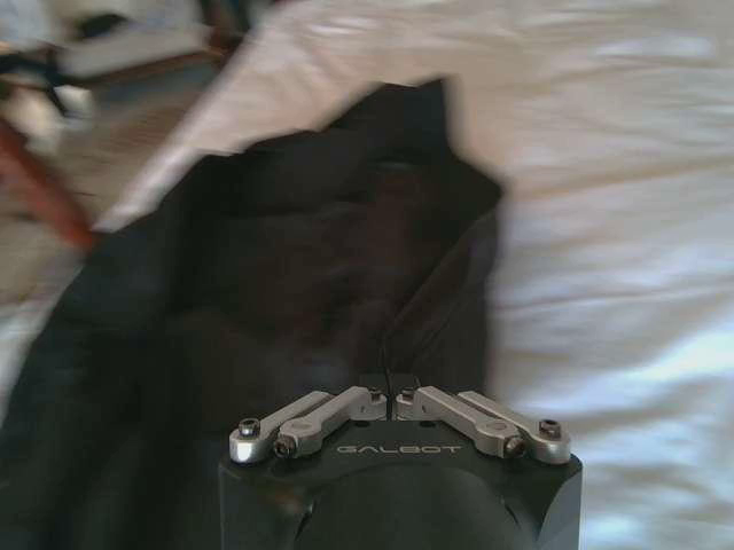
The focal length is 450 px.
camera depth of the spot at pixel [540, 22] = 37.1 in
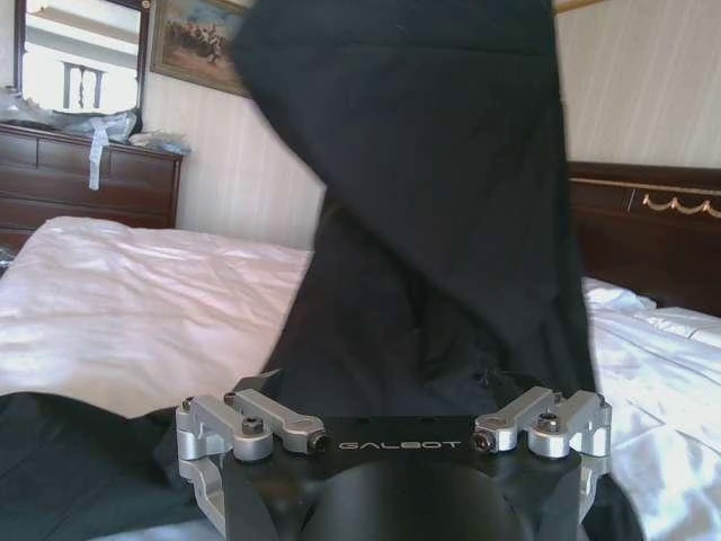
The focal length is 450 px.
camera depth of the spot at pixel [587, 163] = 80.9 in
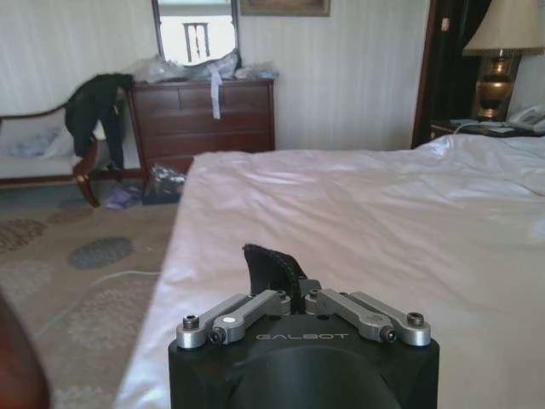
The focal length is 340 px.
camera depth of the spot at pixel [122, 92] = 101.7 in
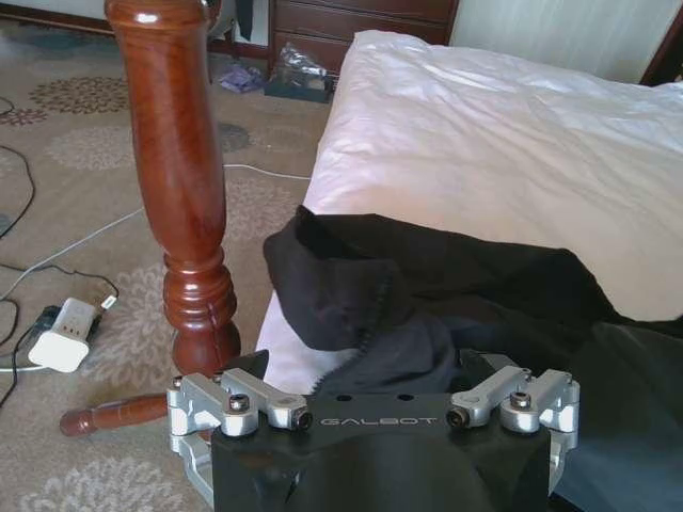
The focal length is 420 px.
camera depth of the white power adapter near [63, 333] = 37.8 in
